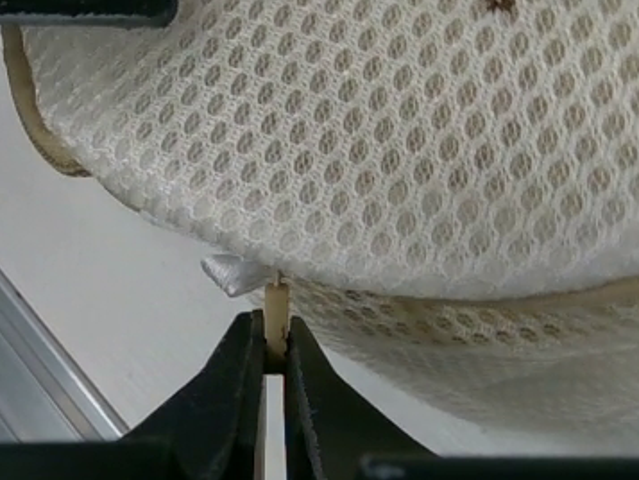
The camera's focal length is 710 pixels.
Along the camera's viewing axis, the point at 523,22 is 10.4 cm out.
The point at 2,292 and the point at 283,102 differ in depth, and the closer of them is the point at 283,102.
Subtracting the depth of the point at 226,147 from that of the point at 521,441 gives 11.0 cm.
The camera sees the point at 281,169 at a depth of 11.3 cm.
From the lens, the point at 591,242 is about 10.1 cm away.
